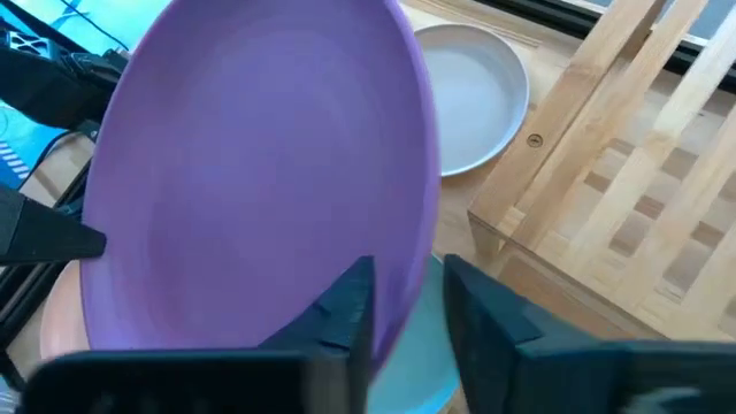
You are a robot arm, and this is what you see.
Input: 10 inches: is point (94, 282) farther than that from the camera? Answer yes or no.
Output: No.
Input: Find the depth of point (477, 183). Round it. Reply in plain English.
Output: 15 inches from the camera.
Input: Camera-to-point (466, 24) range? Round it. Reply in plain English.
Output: 16 inches, roughly.
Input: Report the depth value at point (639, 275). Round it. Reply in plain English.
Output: Close to 7 inches.
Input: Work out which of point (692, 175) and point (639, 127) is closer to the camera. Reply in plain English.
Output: That's point (692, 175).
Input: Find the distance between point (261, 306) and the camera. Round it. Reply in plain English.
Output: 6 inches.
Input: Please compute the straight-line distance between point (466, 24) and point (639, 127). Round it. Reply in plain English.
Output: That's roughly 8 inches.
